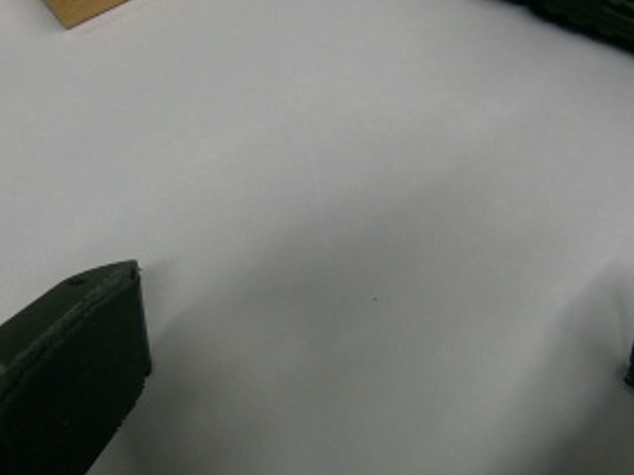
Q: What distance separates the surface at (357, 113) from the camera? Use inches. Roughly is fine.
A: It's 5in away.
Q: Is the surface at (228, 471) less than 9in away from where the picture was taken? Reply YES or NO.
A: YES
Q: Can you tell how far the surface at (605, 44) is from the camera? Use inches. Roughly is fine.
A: That's 5in.
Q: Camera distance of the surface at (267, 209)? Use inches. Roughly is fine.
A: 5in or so.
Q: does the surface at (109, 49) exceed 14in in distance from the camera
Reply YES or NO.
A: NO
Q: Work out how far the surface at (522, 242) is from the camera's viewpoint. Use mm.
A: The depth is 114mm.
